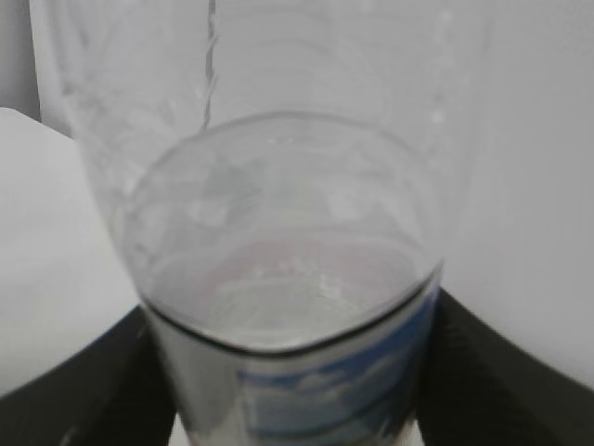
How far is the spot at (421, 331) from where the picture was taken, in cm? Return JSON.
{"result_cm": 10.1}

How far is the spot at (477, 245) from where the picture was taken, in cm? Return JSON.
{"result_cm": 30.9}

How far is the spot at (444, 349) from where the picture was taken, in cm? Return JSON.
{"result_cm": 9.0}

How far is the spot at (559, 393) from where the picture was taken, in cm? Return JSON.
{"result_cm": 6.8}

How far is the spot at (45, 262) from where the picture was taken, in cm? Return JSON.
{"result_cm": 34.9}

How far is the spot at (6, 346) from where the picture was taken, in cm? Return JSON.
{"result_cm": 27.0}

